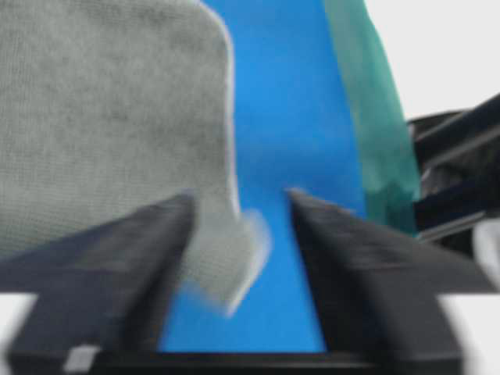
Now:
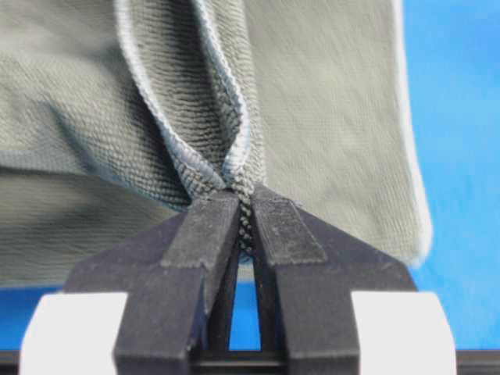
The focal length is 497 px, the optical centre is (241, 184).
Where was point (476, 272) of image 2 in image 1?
out of view
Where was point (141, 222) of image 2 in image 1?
out of view
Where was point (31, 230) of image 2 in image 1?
out of view
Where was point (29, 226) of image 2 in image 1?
out of view
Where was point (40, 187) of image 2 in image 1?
out of view
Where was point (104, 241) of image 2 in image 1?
out of view
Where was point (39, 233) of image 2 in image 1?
out of view
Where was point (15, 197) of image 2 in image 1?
out of view
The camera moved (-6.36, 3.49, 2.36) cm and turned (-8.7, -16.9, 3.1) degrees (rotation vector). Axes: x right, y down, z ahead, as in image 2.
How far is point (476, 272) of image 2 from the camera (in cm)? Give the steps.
Match in image 1: out of view, so can't triangulate
Depth ≈ 24.0 cm
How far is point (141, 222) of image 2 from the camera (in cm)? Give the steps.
Match in image 1: out of view, so can't triangulate
Depth ≈ 20.8 cm
